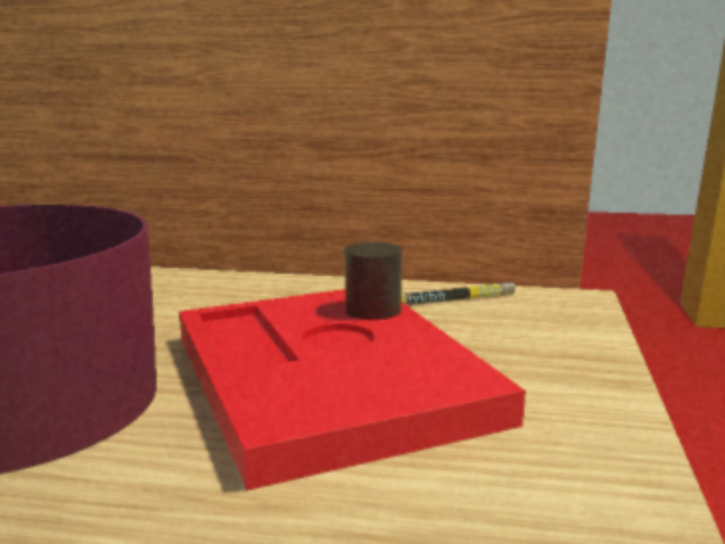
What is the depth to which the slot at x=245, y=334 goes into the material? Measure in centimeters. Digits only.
0.6
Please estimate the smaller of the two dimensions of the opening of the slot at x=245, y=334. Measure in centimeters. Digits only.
3.8
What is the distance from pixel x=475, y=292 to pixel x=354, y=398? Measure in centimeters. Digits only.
22.5
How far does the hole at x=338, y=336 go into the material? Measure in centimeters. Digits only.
0.5
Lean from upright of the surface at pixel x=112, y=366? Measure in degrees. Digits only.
4
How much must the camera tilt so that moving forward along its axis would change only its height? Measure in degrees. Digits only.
73
